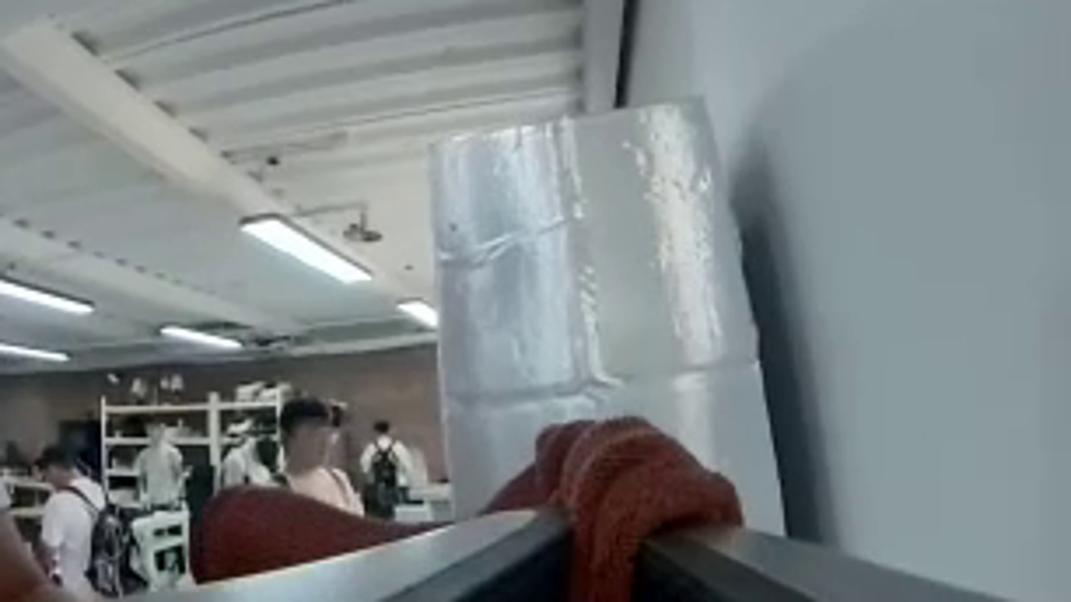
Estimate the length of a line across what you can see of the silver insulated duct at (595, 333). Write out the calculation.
True size ≈ 35.5 cm
Edges: (434, 357), (749, 312)
Size in the image = √((749 − 434)² + (357 − 312)²) = 318 px
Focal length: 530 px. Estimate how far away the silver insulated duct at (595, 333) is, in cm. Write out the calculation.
Depth = focal length × true size / size in the image = 530 × 35.5 / 318 = 59.2 cm
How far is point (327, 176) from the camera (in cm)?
267.0
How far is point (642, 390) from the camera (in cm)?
54.8
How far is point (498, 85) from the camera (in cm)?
215.8
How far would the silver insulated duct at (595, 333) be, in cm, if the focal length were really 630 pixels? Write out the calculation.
Depth = focal length × true size / size in the image = 630 × 35.5 / 318 = 70.3 cm
